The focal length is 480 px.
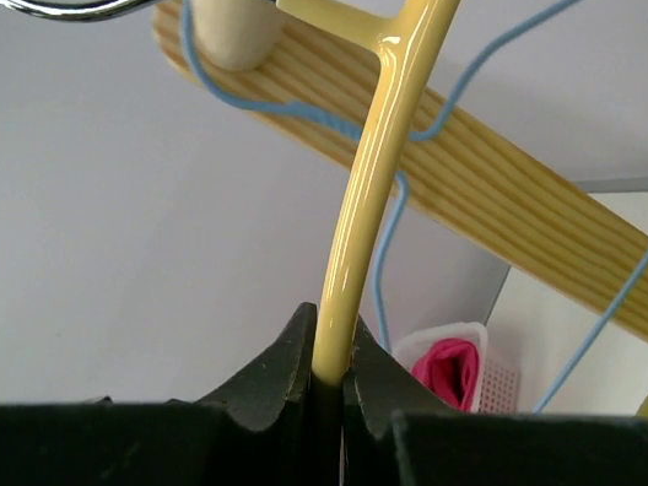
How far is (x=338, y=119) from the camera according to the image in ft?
0.630

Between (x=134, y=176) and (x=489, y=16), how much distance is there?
551 mm

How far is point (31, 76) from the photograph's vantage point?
2.321 feet

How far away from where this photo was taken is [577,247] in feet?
0.750

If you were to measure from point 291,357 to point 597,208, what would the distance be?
195 mm

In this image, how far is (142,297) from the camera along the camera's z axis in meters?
0.775

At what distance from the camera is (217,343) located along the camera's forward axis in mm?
811

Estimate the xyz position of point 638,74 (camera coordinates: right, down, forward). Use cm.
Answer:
(32.6, -17.5, 48.1)

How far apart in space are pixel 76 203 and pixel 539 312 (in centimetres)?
73.5

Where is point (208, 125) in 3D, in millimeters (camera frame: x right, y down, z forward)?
(-185, -188, 777)

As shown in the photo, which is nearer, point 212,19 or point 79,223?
point 212,19

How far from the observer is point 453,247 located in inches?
35.90

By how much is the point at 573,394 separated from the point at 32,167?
32.67 inches

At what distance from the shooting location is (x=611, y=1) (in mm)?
411

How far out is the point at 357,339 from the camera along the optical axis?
10.8 cm

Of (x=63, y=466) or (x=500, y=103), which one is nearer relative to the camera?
(x=63, y=466)

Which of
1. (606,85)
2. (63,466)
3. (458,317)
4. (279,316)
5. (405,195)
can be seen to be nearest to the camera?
(63,466)

